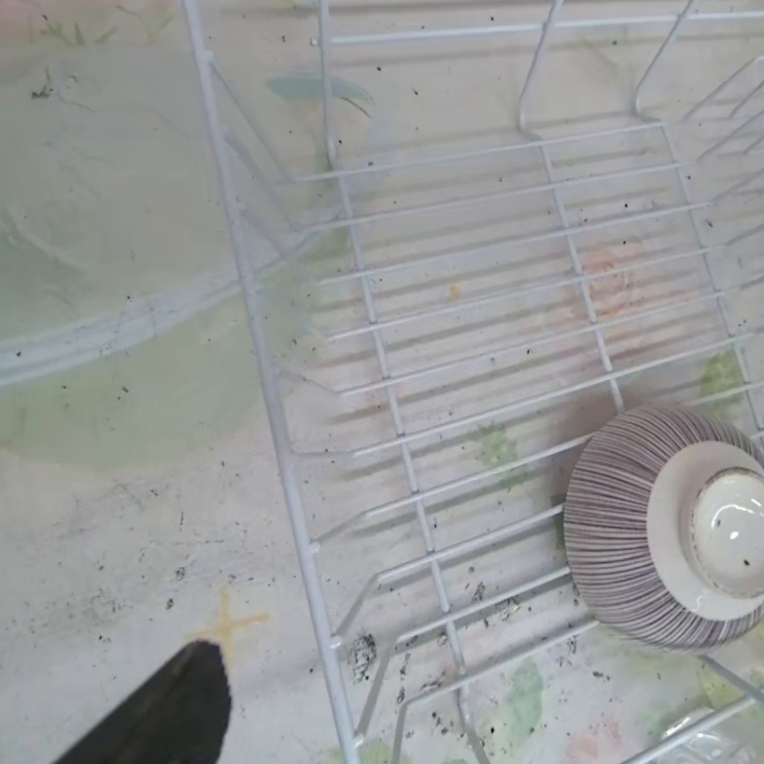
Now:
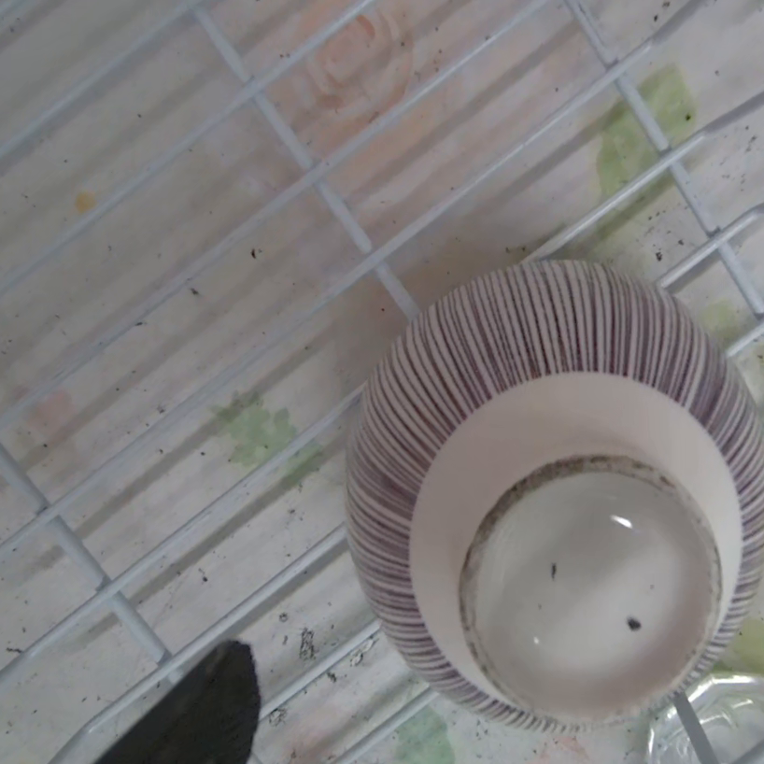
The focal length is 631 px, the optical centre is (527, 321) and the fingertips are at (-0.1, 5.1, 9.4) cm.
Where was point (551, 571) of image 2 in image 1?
[722, 520]
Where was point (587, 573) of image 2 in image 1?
[730, 531]
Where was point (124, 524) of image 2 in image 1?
[402, 472]
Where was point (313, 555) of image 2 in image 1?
[504, 532]
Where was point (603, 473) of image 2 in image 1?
[756, 480]
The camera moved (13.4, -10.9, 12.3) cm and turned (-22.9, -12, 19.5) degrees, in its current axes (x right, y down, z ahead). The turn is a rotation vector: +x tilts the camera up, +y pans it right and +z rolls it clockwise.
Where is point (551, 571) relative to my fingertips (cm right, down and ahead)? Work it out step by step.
Same point in image 1: (722, 520)
Lens distortion: small
Corrected for the turn = (722, 520) rotated by (22.9, 12, -19.5) degrees = (889, 166)
Shift in y = 166 - 571 = -405 px
Pixels from centre = 166 - 321 = -155 px
Depth = (focal length × move down - pixels from centre × move ahead) / shift = (631 × (-10.9) - (-155) × 12.3) / (-405) = (-6877.9 - (-1906.5)) / (-405) = -4971.4 / (-405) = 12.3 cm
Right of the camera ≈ 0.5 cm
Down from the camera ≈ 4.6 cm
From the fingertips = (right, down, depth) - fingertips = (0.5, 4.6, 12.3) - (-0.1, 5.1, 9.4) = (0.6, -0.5, 2.9) cm
Between the fingers? no
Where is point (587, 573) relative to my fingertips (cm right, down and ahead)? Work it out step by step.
Same point in image 1: (730, 531)
Lens distortion: small
Corrected for the turn = (730, 531) rotated by (22.9, 12, -19.5) degrees = (900, 175)
Shift in y = 175 - 573 = -398 px
Pixels from centre = 175 - 321 = -146 px
Depth = (focal length × move down - pixels from centre × move ahead) / shift = (631 × (-10.9) - (-146) × 12.3) / (-398) = (-6877.9 - (-1795.8)) / (-398) = -5082.1 / (-398) = 12.8 cm
Right of the camera ≈ 1.2 cm
Down from the camera ≈ 4.8 cm
From the fingertips = (right, down, depth) - fingertips = (1.2, 4.8, 12.8) - (-0.1, 5.1, 9.4) = (1.3, -0.3, 3.4) cm
Between the fingers? no
